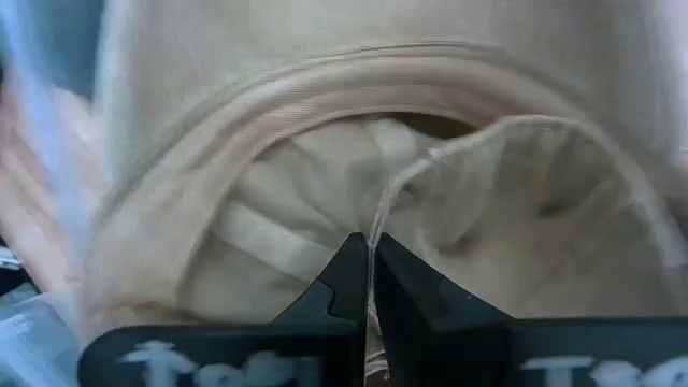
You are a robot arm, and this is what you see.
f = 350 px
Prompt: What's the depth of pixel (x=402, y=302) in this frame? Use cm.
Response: 7 centimeters

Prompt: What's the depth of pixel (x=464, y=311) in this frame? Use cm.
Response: 6 centimeters

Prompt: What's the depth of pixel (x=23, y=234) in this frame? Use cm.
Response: 45 centimeters

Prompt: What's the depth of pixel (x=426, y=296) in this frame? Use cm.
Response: 7 centimeters

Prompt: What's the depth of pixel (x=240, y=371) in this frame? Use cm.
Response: 3 centimeters

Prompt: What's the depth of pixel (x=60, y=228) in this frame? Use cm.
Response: 41 centimeters

